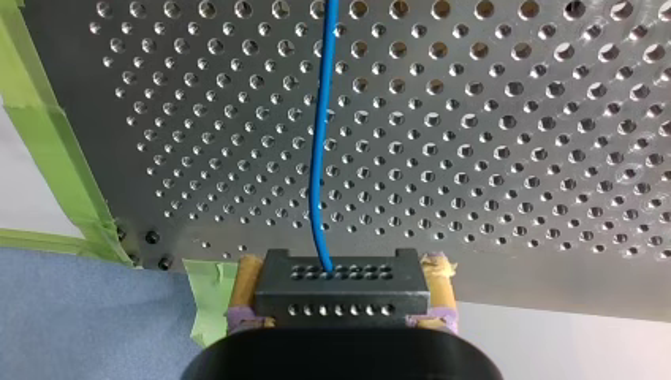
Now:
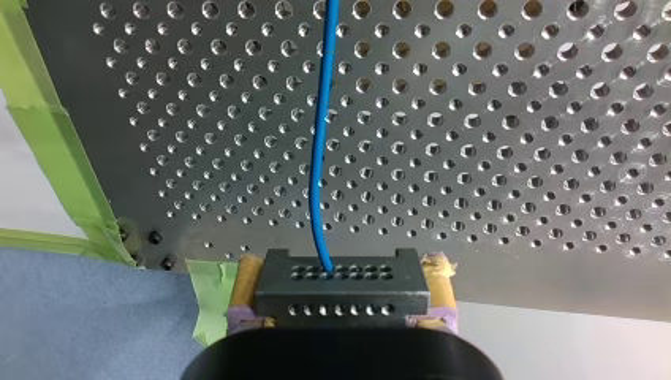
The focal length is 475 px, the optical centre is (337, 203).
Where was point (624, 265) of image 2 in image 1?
[622, 265]
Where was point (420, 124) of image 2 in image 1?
[417, 124]
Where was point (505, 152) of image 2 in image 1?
[502, 152]
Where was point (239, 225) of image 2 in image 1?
[237, 225]
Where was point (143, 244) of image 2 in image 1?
[140, 244]
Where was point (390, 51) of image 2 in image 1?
[386, 51]
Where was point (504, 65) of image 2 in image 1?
[500, 65]
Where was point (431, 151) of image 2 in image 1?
[428, 151]
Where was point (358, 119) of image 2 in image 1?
[355, 119]
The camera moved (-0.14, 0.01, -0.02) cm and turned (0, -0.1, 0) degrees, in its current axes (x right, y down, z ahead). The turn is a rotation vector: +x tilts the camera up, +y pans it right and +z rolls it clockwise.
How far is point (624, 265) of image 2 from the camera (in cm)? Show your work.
In image 1: (622, 265)
Lens distortion: small
With the camera's turn undone = (622, 265) rotated by (0, 0.1, 0) degrees = (623, 265)
Disparity in x = 623 - 624 = -1 px, too small to triangulate
Depth by eye ≈ 31.2 cm
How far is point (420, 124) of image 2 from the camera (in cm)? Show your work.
In image 1: (417, 124)
Lens distortion: small
With the camera's turn undone = (417, 124) rotated by (0, 0.1, 0) degrees = (418, 124)
Disparity in x = 418 - 420 = -2 px, too small to triangulate
Depth by eye ≈ 27.3 cm
